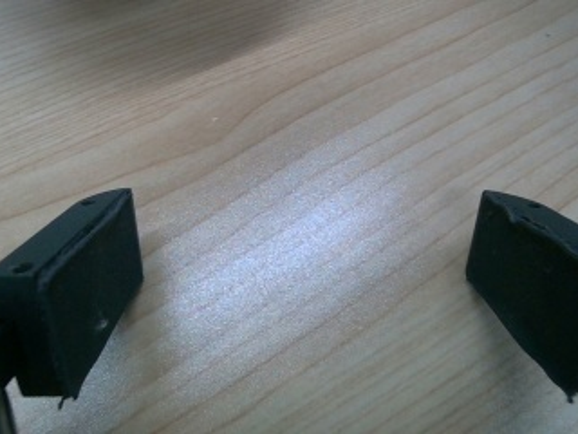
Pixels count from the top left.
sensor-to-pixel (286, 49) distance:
13.4 cm
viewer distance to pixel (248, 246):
10.4 cm
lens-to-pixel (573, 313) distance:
6.8 cm
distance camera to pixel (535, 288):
7.5 cm
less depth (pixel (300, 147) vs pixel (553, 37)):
Pixel (300, 147)
